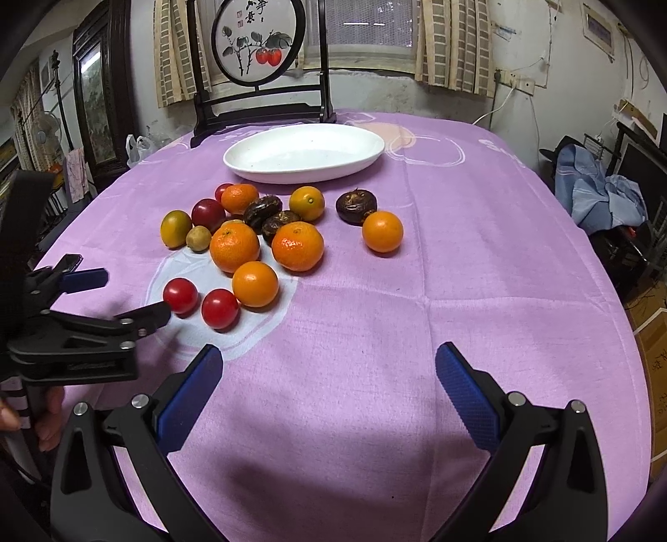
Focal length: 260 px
The camera is separated from the empty white oval plate @ (303, 172) by 0.29m.
Measured point to point, the empty white oval plate @ (303, 172) and the dark wooden screen stand @ (259, 100) are 1.10m apart.
Seen from the camera, the dark wooden screen stand @ (259, 100) lies at a depth of 1.04m.
distance from the point at (275, 65) to the point at (470, 425) is roughly 0.65m
